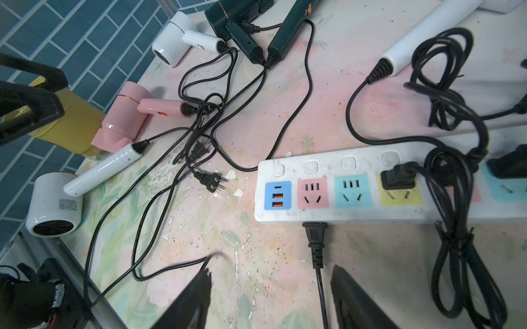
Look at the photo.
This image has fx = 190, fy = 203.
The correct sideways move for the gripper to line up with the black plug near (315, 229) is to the right.
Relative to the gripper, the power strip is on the right.
